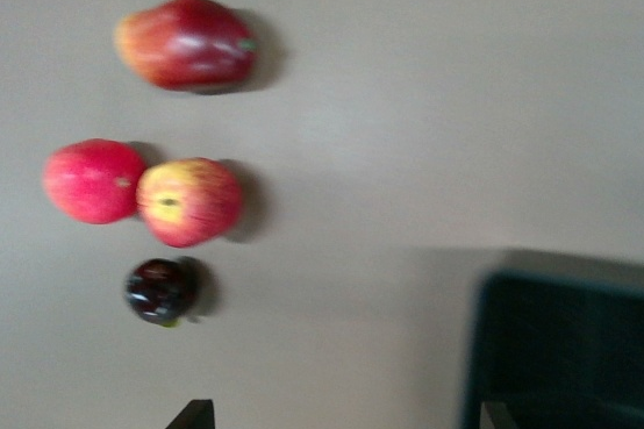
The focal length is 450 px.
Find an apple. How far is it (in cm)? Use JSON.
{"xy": [91, 174], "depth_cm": 36.7}
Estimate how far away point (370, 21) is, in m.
0.329
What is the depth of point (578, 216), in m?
0.312
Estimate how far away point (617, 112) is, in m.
0.291
